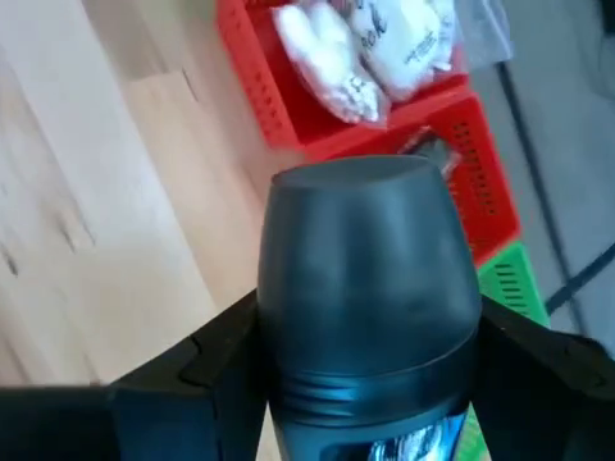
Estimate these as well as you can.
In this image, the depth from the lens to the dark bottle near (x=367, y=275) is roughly 72 mm.
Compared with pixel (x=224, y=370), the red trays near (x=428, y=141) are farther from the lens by 242 mm.
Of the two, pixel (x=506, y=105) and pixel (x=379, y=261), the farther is pixel (x=506, y=105).
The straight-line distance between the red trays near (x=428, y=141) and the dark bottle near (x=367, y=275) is 260 mm.
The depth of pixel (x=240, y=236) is 266 mm.
